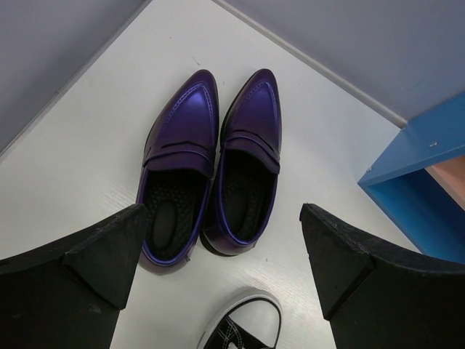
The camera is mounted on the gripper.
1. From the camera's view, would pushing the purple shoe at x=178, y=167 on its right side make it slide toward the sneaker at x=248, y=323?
No
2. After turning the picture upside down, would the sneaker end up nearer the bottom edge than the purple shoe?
No
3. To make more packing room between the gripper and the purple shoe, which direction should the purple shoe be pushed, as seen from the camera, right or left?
Left
